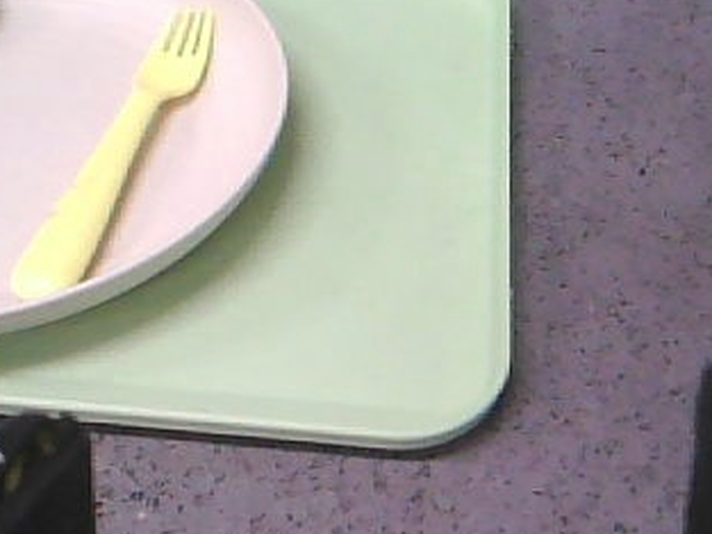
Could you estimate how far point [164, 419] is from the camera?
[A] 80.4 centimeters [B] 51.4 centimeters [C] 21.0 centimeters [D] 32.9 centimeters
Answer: [D] 32.9 centimeters
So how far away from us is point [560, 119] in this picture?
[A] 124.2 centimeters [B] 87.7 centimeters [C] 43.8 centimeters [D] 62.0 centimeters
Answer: [C] 43.8 centimeters
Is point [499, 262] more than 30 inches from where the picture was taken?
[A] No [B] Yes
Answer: [A] No
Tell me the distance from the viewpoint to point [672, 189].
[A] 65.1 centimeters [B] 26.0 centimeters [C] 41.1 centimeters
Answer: [C] 41.1 centimeters
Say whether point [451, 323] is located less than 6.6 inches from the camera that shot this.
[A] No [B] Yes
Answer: [A] No
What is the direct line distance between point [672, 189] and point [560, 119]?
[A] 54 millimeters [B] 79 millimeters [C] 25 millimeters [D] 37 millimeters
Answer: [A] 54 millimeters
